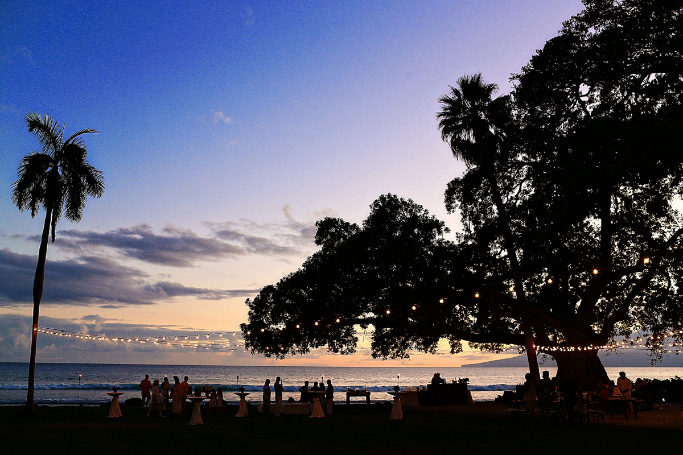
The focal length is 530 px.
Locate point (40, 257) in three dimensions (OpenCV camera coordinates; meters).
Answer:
(-11.15, 1.13, 19.53)

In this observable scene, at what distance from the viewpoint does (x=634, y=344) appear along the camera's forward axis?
24312mm

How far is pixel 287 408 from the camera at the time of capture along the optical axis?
837 inches

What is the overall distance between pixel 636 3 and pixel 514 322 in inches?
586

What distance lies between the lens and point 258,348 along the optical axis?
2764 centimetres

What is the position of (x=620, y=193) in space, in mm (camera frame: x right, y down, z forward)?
(10448, -1267, 19719)

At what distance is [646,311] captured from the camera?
2200cm

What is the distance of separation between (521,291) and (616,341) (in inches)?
237

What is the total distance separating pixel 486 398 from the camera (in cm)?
4184

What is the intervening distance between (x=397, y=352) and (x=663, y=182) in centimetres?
1542

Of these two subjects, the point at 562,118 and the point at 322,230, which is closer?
the point at 562,118

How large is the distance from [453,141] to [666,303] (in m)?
10.9

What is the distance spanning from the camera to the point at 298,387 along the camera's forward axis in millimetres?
70750

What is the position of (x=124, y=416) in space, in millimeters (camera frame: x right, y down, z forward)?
(-8017, 6966, 19453)

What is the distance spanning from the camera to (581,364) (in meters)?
21.9

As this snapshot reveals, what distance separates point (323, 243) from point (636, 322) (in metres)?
14.7

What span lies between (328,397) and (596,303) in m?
12.3

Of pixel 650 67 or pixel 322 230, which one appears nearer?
pixel 650 67

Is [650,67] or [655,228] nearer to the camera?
[650,67]

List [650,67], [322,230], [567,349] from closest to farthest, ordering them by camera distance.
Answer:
[650,67] → [567,349] → [322,230]

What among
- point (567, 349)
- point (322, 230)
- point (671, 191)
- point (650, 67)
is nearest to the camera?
point (650, 67)

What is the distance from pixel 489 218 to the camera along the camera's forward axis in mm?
23828

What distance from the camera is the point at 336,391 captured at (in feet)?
178
